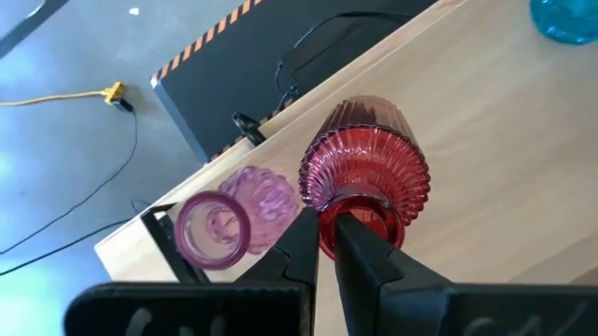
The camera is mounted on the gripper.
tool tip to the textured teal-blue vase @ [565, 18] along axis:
5.0 in
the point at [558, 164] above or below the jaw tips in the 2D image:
Above
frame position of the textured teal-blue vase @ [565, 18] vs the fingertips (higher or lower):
Higher
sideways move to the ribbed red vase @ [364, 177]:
Right: 0.5 in
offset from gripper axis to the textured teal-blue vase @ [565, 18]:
Right: 6.5 in / up: 3.3 in
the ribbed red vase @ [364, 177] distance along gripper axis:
0.3 in
